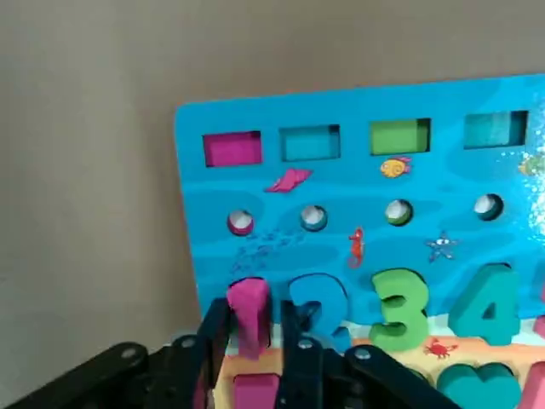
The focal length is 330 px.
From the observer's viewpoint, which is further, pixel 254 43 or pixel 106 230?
pixel 106 230

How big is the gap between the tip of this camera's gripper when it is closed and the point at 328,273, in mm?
40

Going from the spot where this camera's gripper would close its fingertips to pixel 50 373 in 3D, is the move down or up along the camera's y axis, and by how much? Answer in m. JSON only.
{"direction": "down", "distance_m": 0.043}

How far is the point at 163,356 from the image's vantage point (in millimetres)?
104

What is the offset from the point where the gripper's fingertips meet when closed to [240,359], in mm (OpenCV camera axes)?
(-9, 25, 9)

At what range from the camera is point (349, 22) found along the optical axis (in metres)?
0.14

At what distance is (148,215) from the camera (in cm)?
16.1

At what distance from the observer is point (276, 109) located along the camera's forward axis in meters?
0.14

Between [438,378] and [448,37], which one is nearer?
[448,37]

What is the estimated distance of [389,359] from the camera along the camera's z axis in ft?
0.33

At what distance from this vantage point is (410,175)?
0.484 ft

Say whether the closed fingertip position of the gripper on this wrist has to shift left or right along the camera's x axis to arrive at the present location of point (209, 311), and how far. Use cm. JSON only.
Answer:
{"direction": "left", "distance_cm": 1.8}

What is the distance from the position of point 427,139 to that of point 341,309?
8.9cm

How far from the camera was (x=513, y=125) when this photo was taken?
14.3 cm

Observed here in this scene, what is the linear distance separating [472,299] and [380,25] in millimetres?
132

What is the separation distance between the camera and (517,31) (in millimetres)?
137

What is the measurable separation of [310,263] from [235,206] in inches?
1.76

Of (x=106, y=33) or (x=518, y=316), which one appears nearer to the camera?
(x=106, y=33)

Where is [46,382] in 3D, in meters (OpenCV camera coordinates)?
(-0.130, 0.099, 0.187)

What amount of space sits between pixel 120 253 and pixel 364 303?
125 millimetres

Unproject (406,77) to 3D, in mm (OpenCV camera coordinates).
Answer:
(58, -57, 143)

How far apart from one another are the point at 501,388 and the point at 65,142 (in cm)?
24.6

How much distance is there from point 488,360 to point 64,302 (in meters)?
0.23

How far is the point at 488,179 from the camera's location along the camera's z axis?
147mm

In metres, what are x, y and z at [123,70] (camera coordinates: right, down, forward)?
(-0.066, -0.061, 0.143)
